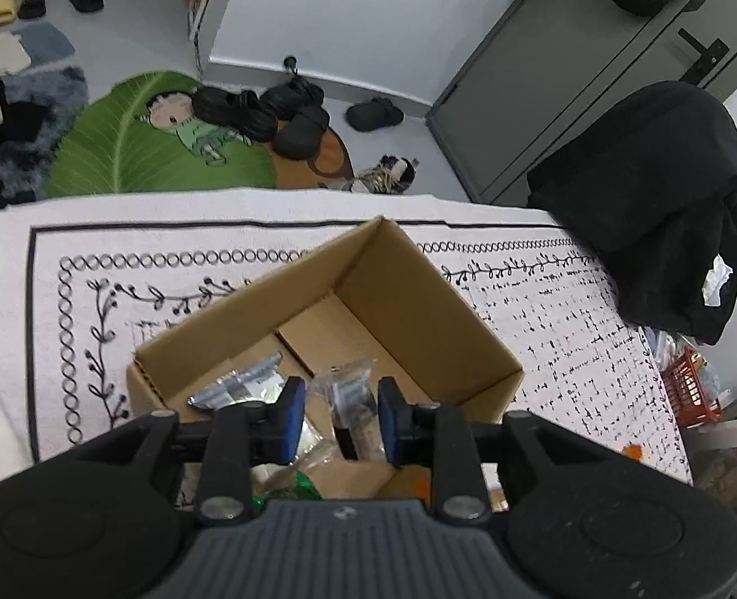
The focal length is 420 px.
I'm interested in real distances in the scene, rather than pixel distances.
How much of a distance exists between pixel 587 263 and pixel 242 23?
3.508ft

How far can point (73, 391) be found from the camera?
8.13 inches

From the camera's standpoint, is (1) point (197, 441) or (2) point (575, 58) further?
(2) point (575, 58)

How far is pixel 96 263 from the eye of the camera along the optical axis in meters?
0.249

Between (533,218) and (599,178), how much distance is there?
0.444ft

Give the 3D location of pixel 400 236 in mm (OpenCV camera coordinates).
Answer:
(22, -44, 284)

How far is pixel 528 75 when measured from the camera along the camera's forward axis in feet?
3.793

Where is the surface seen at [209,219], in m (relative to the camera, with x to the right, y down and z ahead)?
(-0.128, -0.064, 0.314)

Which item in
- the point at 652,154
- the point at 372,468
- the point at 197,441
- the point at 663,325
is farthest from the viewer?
the point at 663,325

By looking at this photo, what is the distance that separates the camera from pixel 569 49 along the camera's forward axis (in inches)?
39.64

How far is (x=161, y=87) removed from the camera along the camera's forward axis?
951mm

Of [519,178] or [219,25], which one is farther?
[519,178]

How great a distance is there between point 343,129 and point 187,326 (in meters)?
1.217

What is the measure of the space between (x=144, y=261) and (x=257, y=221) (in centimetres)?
10.4

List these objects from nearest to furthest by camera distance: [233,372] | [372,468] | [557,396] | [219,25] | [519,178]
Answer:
1. [233,372]
2. [372,468]
3. [557,396]
4. [219,25]
5. [519,178]

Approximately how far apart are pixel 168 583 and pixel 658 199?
2.125 feet

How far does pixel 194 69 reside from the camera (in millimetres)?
1052

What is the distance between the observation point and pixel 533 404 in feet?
1.283

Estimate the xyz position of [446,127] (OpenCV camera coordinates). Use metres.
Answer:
(0.309, -0.659, 1.483)

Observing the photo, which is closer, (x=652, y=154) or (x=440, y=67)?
(x=652, y=154)

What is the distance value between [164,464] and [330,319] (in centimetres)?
25.4

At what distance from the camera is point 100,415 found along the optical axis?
0.689 ft

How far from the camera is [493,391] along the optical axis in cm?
27.3
